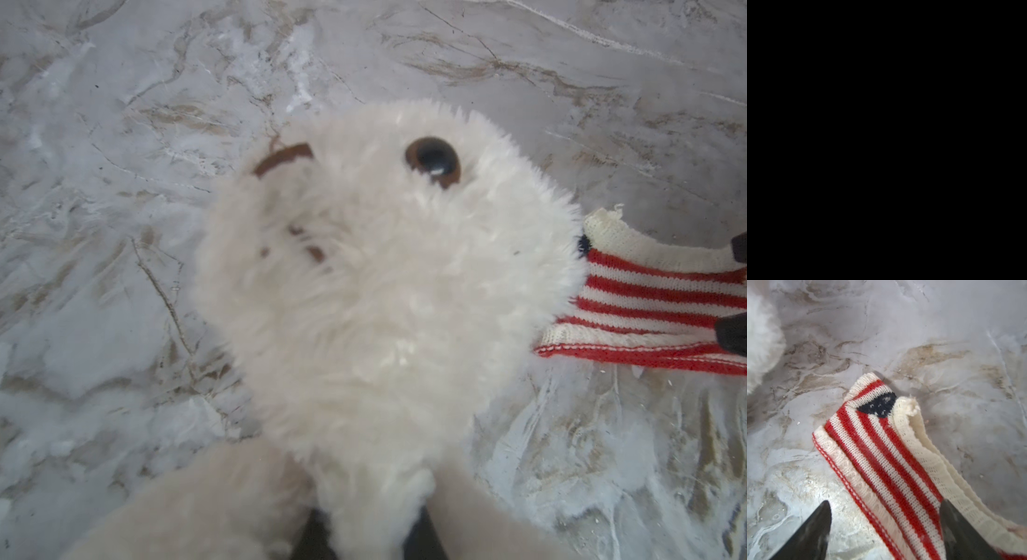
How far would my fingertips travel in a straight line to get to the striped sweater @ (883, 450)? No need to be exact. 2 inches
